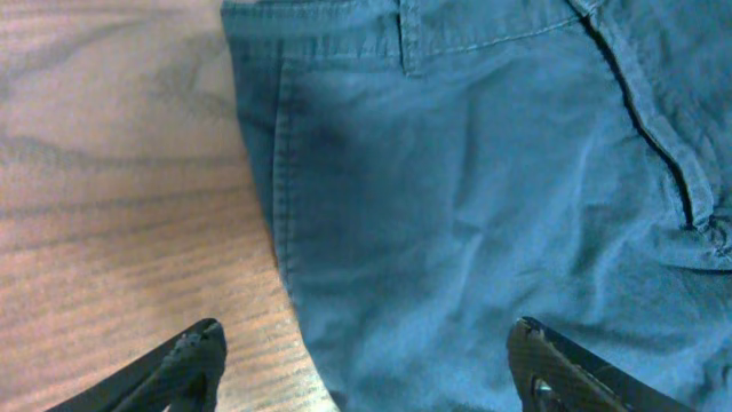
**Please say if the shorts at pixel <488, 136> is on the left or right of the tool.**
The answer is right.

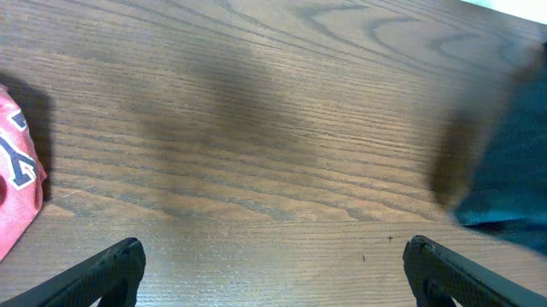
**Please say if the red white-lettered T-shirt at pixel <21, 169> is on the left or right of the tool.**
The answer is left.

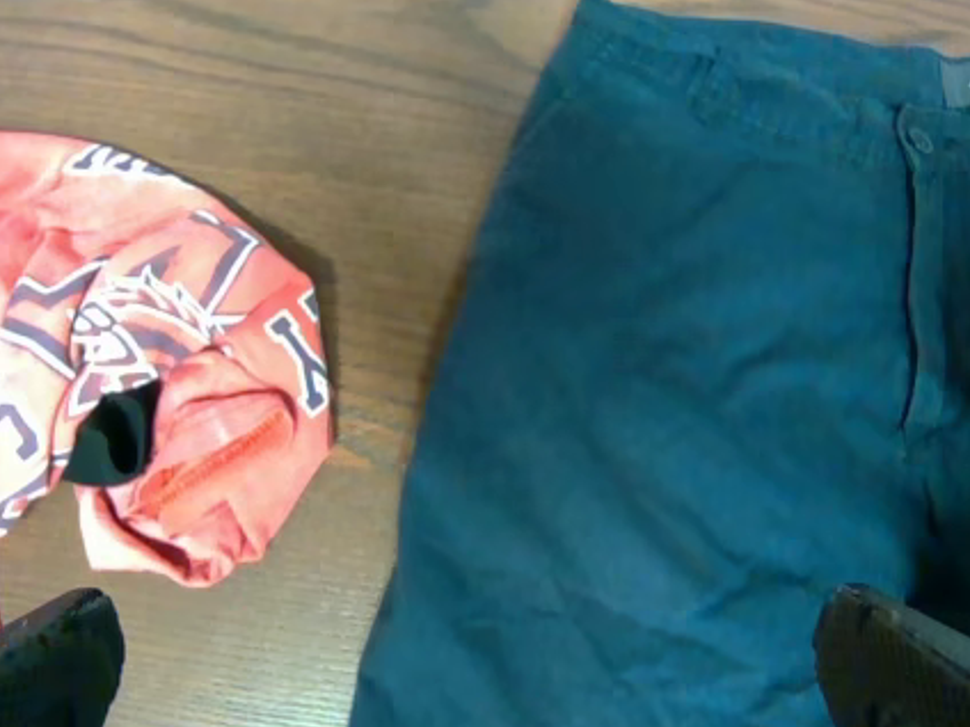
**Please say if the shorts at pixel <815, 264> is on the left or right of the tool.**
The answer is right.

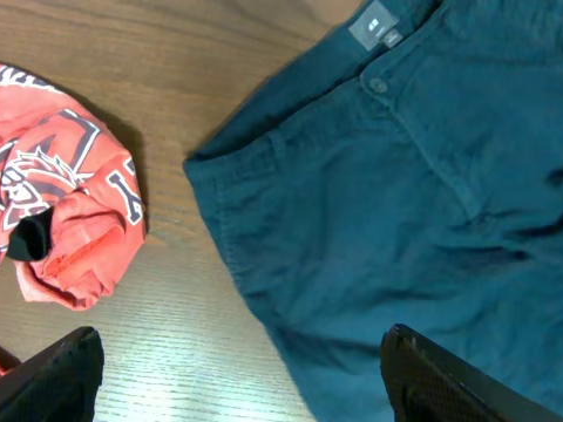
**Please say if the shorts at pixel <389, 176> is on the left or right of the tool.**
The answer is right.

